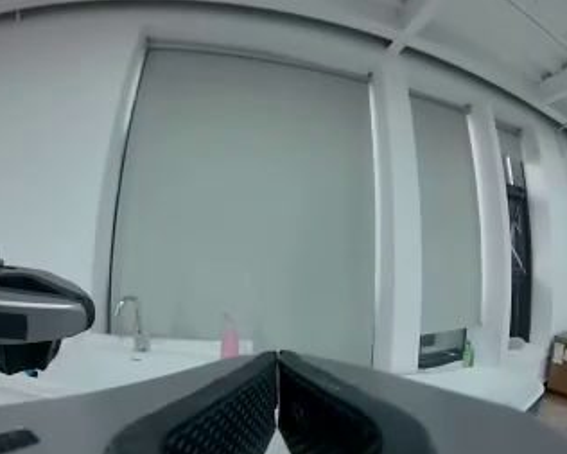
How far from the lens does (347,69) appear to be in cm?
171.8

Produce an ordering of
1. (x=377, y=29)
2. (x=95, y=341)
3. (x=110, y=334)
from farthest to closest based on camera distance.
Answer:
(x=377, y=29), (x=110, y=334), (x=95, y=341)

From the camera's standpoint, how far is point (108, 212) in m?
1.247

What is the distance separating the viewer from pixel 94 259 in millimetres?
1106

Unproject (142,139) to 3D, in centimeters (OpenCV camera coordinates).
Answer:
(-79.6, -49.2, 137.8)

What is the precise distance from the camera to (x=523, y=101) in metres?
1.976

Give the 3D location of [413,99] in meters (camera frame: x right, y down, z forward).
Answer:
(1.011, -0.980, 1.852)

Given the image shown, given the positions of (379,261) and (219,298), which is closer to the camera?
(219,298)

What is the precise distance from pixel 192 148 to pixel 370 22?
1355 millimetres

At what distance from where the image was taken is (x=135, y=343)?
1044 millimetres

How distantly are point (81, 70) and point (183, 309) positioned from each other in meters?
1.440

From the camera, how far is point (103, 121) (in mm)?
1166

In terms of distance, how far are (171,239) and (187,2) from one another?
1461 mm

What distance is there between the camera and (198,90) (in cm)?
147.6

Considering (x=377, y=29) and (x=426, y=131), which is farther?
(x=426, y=131)

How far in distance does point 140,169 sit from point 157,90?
0.505 meters

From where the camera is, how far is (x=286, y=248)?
1512 millimetres

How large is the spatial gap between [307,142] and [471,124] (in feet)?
5.084

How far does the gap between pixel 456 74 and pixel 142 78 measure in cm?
230.1

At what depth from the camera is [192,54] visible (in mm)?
1490

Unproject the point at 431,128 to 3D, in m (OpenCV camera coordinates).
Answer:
(1.146, -0.754, 1.861)

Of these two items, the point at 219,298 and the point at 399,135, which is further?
the point at 399,135

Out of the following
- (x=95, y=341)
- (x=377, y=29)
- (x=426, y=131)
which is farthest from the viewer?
(x=426, y=131)
